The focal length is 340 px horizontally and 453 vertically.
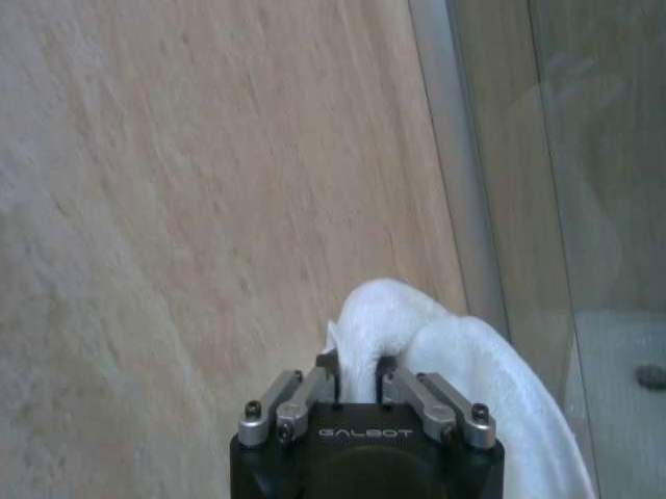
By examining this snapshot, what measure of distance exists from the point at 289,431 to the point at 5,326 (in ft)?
0.359

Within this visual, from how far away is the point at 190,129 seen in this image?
6.95 inches

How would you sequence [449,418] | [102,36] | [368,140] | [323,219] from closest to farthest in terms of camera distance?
[449,418] → [102,36] → [323,219] → [368,140]

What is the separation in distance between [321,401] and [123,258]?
0.101m

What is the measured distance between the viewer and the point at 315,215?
23.4 centimetres

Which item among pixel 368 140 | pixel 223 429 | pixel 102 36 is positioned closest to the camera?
pixel 102 36

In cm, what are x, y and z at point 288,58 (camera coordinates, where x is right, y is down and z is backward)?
(-3.3, -9.6, -22.5)

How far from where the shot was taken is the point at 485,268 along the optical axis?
0.405 metres

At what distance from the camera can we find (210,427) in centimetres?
17.8

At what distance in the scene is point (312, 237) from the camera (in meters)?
0.232

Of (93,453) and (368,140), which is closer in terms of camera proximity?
(93,453)

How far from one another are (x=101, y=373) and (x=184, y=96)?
106 millimetres

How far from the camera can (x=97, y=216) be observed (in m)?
0.146

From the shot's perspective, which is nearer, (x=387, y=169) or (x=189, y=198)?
(x=189, y=198)

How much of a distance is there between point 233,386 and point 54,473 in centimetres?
7.7

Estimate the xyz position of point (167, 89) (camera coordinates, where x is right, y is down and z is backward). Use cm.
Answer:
(-8.5, -6.0, -16.8)

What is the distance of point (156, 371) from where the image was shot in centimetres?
16.0

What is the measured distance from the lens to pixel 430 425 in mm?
125

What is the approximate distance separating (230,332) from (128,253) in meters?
0.059

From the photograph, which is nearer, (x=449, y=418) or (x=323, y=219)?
(x=449, y=418)

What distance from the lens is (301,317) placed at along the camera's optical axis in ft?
0.731

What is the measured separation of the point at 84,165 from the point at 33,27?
0.042 meters

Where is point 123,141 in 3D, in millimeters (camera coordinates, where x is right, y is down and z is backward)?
(-98, -38, -155)
